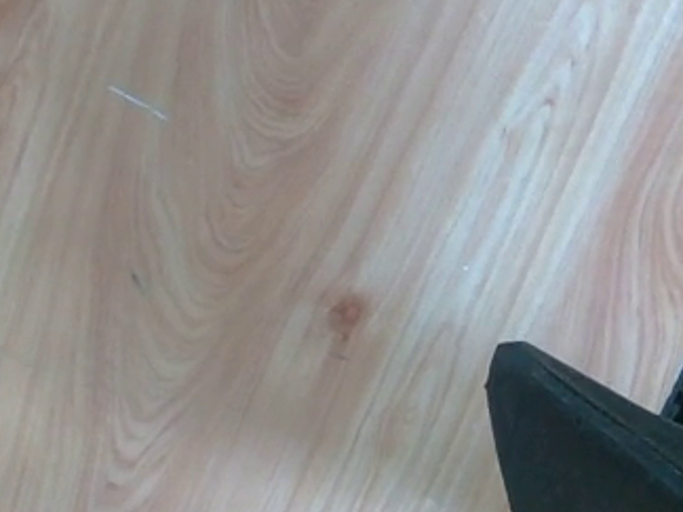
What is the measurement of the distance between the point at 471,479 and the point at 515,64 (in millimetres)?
147

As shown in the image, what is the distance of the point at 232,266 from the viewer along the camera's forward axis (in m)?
0.322

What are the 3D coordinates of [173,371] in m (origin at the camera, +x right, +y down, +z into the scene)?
(-0.061, 0.042, 0.326)

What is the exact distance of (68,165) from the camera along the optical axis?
1.034 ft

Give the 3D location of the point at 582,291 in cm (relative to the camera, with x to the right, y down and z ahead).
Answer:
(8.3, 1.2, 32.8)

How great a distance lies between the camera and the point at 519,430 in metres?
0.137

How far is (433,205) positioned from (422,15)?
6.5 centimetres

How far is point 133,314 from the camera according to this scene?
323 mm

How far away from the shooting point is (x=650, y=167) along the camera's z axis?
1.062ft

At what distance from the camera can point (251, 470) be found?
332 mm

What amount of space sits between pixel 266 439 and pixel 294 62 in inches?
5.31

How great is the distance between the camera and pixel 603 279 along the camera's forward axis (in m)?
0.328

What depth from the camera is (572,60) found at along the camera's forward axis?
318 mm

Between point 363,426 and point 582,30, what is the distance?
0.515ft

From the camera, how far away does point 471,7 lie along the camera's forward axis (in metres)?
0.314

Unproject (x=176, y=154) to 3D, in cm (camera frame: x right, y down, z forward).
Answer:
(-5.9, -3.6, 31.6)

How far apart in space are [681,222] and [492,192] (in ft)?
0.215

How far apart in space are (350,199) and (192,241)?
0.189ft
